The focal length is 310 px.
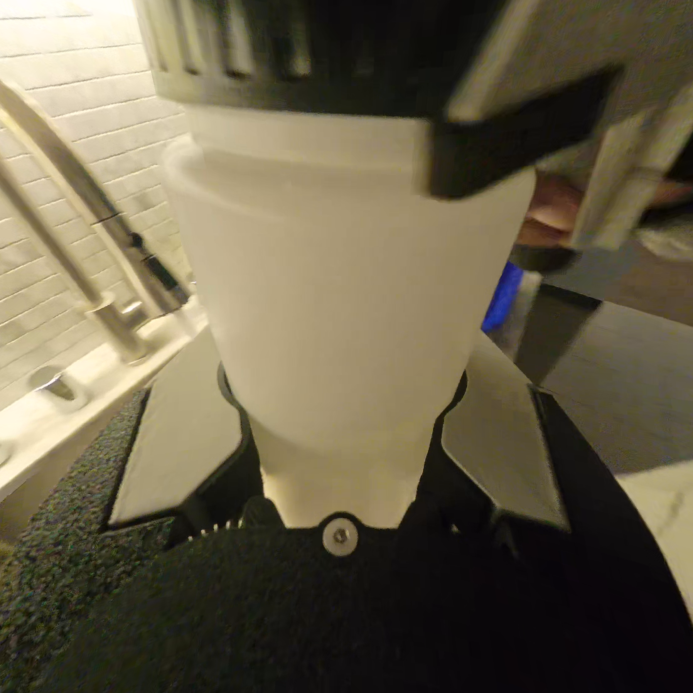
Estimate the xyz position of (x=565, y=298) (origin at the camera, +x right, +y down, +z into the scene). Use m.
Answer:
(1.346, -0.302, 1.904)

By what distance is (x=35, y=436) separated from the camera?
17.04 inches

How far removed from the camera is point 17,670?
1.68 inches

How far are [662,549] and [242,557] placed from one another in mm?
338

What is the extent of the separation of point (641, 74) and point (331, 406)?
6.0cm

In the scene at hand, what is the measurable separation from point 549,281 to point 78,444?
2239 millimetres

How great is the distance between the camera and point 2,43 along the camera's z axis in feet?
1.050

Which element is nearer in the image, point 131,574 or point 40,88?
point 131,574

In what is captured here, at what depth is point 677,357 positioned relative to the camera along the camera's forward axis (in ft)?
5.287

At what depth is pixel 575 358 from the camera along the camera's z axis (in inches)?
63.47

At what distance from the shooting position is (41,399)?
47.0 centimetres

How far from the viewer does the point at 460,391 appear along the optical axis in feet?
0.303

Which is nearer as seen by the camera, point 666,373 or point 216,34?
point 216,34

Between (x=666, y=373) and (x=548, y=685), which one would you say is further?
(x=666, y=373)

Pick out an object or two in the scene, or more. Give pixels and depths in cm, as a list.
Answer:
- black ribbed cap (308, 36): 3.0 cm
- white plastic bottle (344, 280): 4.5 cm
- white tiled wall (90, 132): 41.1 cm

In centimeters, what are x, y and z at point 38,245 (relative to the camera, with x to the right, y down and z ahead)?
(-35.8, -11.8, 35.7)

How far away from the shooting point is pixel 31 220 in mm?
339

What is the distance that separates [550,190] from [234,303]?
9.6 cm
